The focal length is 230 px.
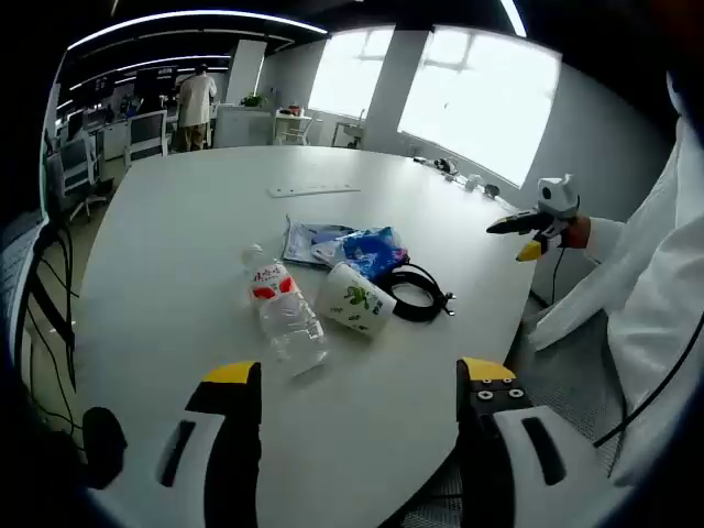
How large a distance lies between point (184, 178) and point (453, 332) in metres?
0.757

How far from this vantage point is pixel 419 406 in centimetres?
21.2

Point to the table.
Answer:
(164, 276)

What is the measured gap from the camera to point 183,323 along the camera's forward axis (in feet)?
0.679

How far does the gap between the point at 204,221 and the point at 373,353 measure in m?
0.382

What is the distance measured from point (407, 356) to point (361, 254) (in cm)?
17.0

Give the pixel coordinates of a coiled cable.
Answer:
(415,290)

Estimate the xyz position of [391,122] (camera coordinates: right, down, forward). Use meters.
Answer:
(0.437, -1.911, 2.744)

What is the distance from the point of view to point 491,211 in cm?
105.8

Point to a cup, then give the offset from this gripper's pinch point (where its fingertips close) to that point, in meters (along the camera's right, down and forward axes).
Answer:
[356,298], offset (0.000, -0.011, 0.126)

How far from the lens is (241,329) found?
0.764 feet

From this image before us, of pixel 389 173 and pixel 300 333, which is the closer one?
pixel 300 333

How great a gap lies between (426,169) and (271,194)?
4.053 ft

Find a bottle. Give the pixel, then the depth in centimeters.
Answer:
(284, 308), 21.5 centimeters

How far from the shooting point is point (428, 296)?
14.58 inches

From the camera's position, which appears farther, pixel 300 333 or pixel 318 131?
pixel 318 131

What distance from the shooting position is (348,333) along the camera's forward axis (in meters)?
0.273

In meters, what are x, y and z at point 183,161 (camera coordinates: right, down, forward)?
(-0.650, -0.374, 0.611)

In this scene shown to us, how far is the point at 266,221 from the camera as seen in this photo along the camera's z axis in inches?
16.69

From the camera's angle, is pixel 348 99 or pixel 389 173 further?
pixel 348 99

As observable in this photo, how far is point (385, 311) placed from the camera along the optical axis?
252mm
